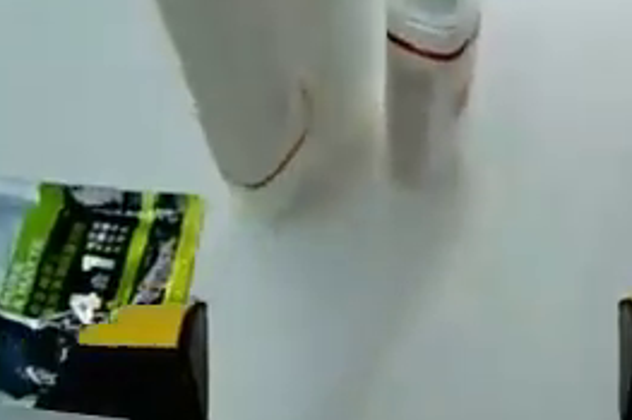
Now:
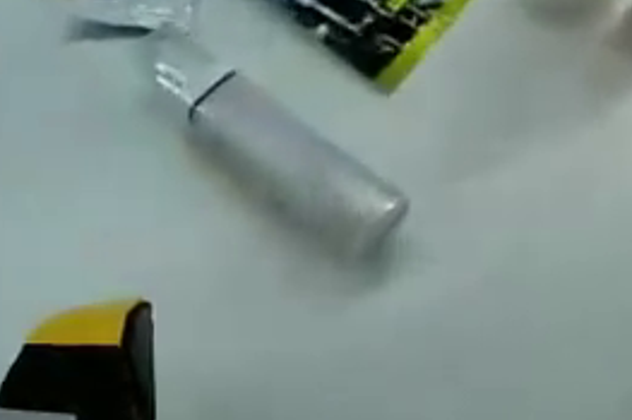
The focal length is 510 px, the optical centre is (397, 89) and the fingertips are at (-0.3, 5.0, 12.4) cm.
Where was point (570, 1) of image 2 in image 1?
[312, 175]
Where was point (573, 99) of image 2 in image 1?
[381, 288]
